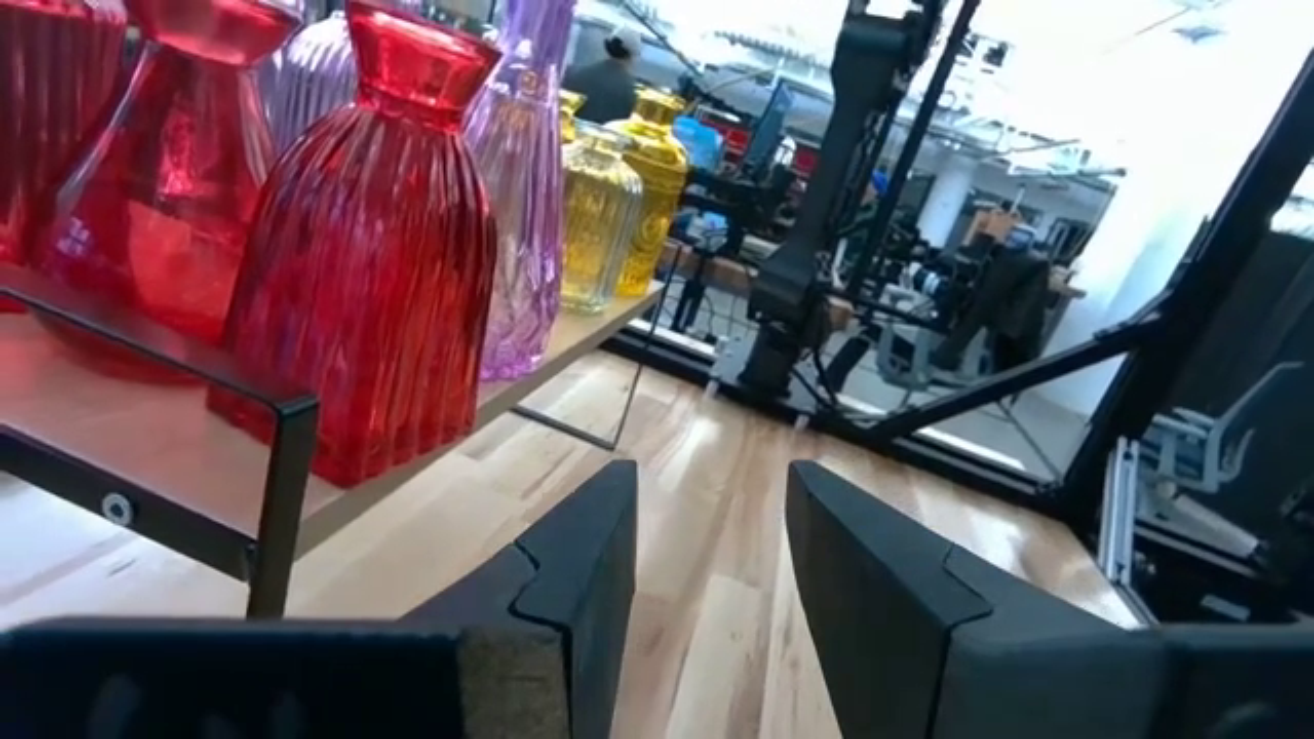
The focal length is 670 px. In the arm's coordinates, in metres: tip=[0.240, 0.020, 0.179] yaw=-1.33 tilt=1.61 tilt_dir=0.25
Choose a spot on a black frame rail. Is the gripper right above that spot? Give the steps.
Black frame rail: pixel (253, 557)
Where the gripper would land: below the picture
Offset right in the picture ≈ -0.084 m
Offset up in the picture ≈ 0.023 m
Picture right, in the arm's axes = (cos(yaw), sin(yaw)) = (cos(-1.33), sin(-1.33)) = (0.238, -0.971)
Picture up, in the arm's axes = (-sin(yaw), cos(yaw)) = (0.971, 0.238)
Move = offset right · picture right + offset up · picture up = -0.084 · (0.238, -0.971) + 0.023 · (0.971, 0.238) = (0.002, 0.087) m
Goal = tip + move = (0.240, 0.020) + (0.002, 0.087) = (0.242, 0.107) m
Distance to move = √(0.002² + 0.087²) = 0.087 m
Lined up (within 0.02 m)? 0.087 ≥ 0.02, so no
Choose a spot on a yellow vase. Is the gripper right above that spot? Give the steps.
Yellow vase: pixel (660, 161)
Where the gripper would land: below the picture
Offset right in the picture ≈ -0.026 m
Offset up in the picture ≈ 0.325 m
Picture right, in the arm's axes = (cos(yaw), sin(yaw)) = (cos(-1.33), sin(-1.33)) = (0.238, -0.971)
Picture up, in the arm's axes = (-sin(yaw), cos(yaw)) = (0.971, 0.238)
Move = offset right · picture right + offset up · picture up = -0.026 · (0.238, -0.971) + 0.325 · (0.971, 0.238) = (0.309, 0.103) m
Goal = tip + move = (0.240, 0.020) + (0.309, 0.103) = (0.549, 0.123) m
Distance to move = √(0.309² + 0.103²) = 0.326 m
Lined up (within 0.02 m)? 0.326 ≥ 0.02, so no
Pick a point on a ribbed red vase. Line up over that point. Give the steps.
Ribbed red vase: pixel (62, 33)
Where the gripper would land: below the picture
Offset right in the picture ≈ -0.188 m
Offset up in the picture ≈ 0.096 m
Picture right, in the arm's axes = (cos(yaw), sin(yaw)) = (cos(-1.33), sin(-1.33)) = (0.238, -0.971)
Picture up, in the arm's axes = (-sin(yaw), cos(yaw)) = (0.971, 0.238)
Move = offset right · picture right + offset up · picture up = -0.188 · (0.238, -0.971) + 0.096 · (0.971, 0.238) = (0.048, 0.205) m
Goal = tip + move = (0.240, 0.020) + (0.048, 0.205) = (0.288, 0.225) m
Distance to move = √(0.048² + 0.205²) = 0.211 m
Lined up before moving (within 0.02 m)? 0.211 ≥ 0.02, so no
